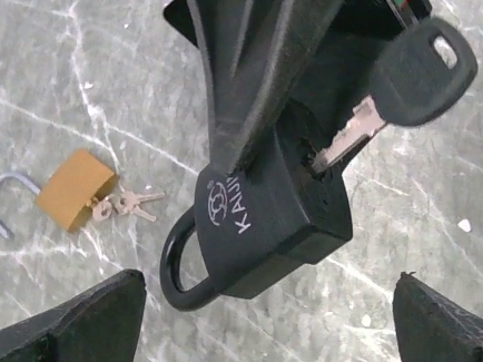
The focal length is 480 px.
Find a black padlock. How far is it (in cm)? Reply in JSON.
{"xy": [267, 215], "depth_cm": 14.3}
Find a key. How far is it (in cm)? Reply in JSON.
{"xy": [425, 67], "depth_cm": 12.1}
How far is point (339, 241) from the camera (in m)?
0.14
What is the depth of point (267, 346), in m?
0.37
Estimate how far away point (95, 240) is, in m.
0.43
